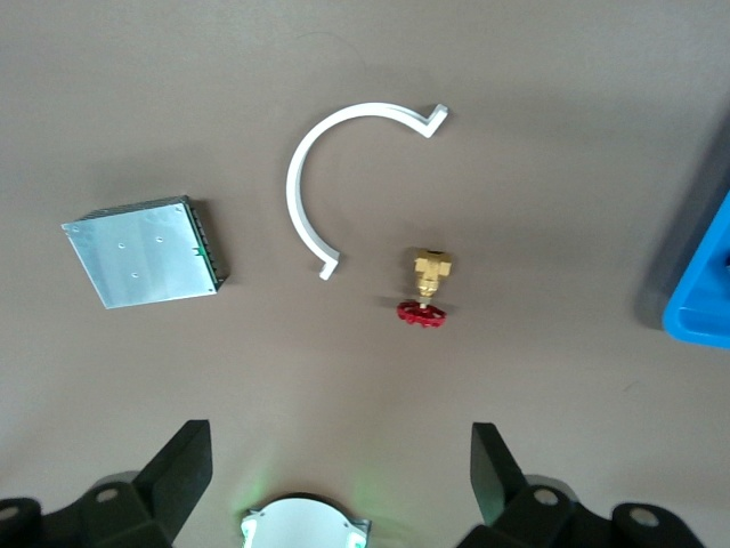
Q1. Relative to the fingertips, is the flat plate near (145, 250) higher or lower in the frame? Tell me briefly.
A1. In the frame, the flat plate near (145, 250) appears higher than the fingertips.

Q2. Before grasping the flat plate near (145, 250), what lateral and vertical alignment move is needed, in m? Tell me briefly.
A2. Approximately 0.210 meters left and 0.066 meters up.

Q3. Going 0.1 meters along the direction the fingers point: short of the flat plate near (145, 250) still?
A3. Yes

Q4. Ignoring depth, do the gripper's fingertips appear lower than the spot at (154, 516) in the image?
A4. No.

